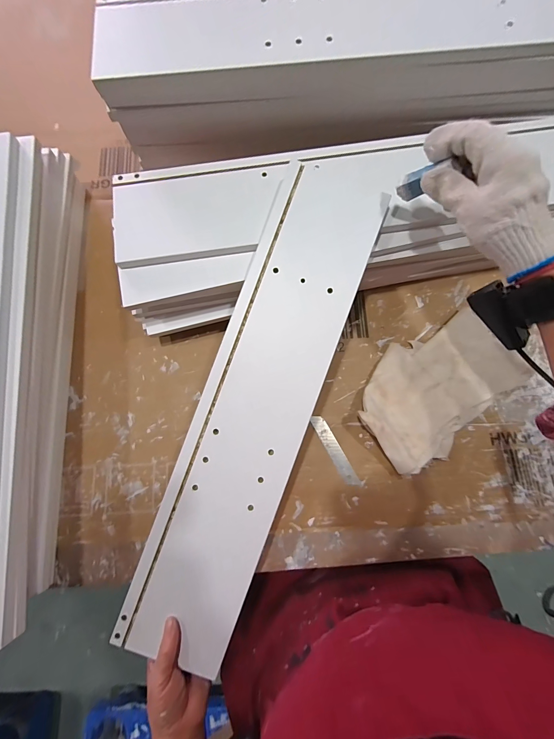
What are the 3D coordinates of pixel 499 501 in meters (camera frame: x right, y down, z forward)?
(0.275, 0.163, 0.377)

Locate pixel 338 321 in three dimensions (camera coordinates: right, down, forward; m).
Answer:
(0.068, -0.053, 0.338)

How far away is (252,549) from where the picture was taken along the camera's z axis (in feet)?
1.083

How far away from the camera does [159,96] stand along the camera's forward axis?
0.347 metres

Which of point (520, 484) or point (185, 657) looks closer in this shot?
point (185, 657)

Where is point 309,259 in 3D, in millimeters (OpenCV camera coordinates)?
(36, -122, 338)

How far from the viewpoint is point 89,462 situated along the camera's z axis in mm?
396

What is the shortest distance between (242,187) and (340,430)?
0.328 meters

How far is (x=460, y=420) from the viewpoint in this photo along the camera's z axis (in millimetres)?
390

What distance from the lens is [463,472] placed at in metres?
0.384

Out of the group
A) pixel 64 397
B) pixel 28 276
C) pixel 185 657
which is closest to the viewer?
pixel 185 657

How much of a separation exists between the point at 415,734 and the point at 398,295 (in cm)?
42.0

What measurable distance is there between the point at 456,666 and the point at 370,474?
212 mm

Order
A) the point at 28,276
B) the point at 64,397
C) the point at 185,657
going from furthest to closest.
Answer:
1. the point at 64,397
2. the point at 28,276
3. the point at 185,657

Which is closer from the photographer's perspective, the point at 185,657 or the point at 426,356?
the point at 185,657

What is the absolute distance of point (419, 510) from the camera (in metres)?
0.375

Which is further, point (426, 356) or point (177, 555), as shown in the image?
point (426, 356)

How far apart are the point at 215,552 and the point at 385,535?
0.205 m

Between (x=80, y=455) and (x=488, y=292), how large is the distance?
51.5 cm

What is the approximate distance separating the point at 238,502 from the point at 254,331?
0.188m

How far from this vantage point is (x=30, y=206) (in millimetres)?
378

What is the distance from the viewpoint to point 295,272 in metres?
0.339

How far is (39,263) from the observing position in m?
0.380
